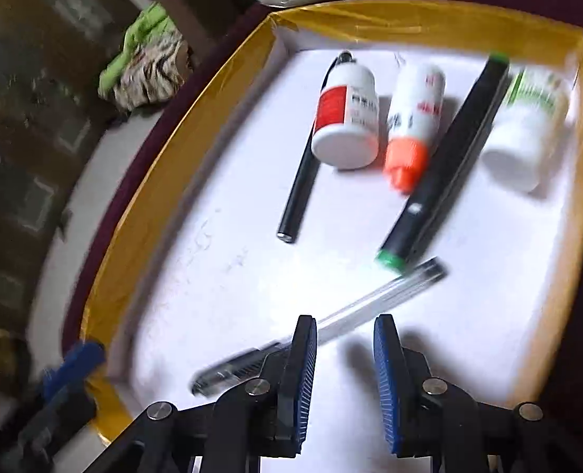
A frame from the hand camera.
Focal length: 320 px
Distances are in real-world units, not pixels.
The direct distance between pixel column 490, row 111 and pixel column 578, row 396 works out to 0.14 metres.
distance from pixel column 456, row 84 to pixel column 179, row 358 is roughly 0.24 metres
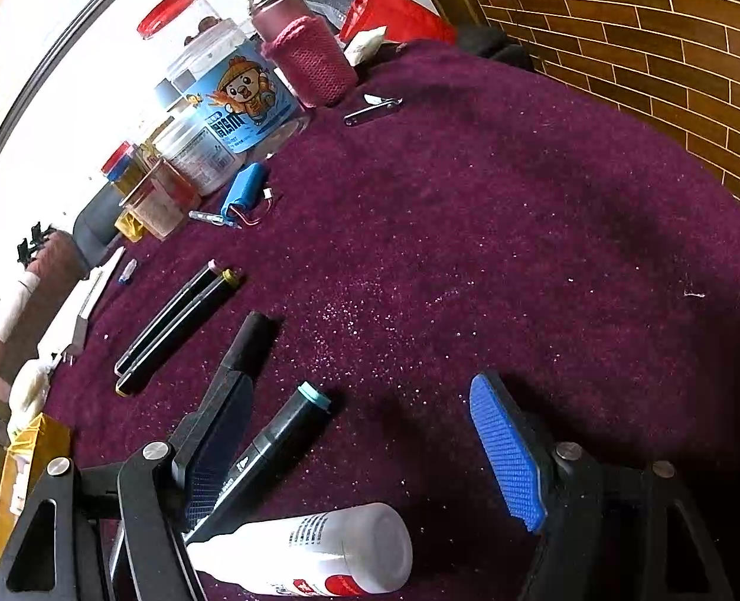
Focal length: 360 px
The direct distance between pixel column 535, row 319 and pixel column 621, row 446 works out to 0.06 metres.
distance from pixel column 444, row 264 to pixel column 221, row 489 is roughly 0.13 metres
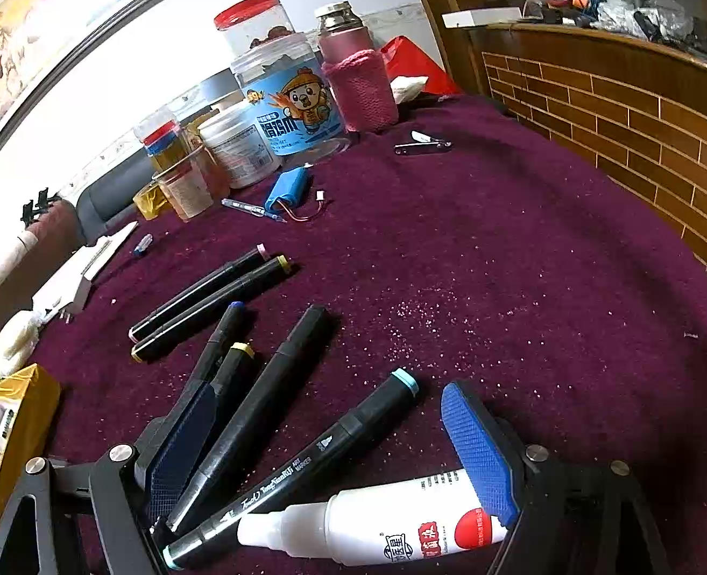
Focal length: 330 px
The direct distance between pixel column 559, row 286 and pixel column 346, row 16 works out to 0.38 metres.
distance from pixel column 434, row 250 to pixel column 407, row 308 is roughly 0.05 metres
